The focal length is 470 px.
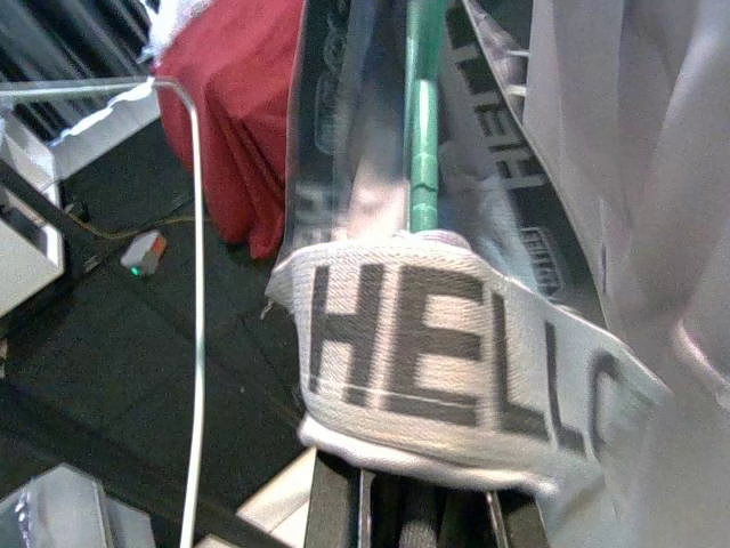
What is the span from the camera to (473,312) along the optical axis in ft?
0.214

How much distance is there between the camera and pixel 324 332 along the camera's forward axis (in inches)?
2.72

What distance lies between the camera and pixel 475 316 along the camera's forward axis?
65 millimetres

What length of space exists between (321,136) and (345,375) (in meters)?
0.080

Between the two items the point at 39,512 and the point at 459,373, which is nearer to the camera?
the point at 459,373

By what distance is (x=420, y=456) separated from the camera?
0.205ft

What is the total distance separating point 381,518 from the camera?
0.068 meters

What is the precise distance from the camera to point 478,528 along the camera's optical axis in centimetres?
6.9

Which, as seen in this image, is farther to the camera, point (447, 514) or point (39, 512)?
point (39, 512)

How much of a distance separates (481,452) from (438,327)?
1.9 centimetres

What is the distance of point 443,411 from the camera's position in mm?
63

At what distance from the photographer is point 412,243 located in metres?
0.066

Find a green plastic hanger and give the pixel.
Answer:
(423, 127)

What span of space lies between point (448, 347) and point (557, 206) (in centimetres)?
8.2

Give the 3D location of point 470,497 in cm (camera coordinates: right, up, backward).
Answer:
(1.5, -3.3, -6.8)

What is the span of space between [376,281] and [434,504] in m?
0.034

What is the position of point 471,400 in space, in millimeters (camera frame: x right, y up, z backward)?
(14, -17, -63)
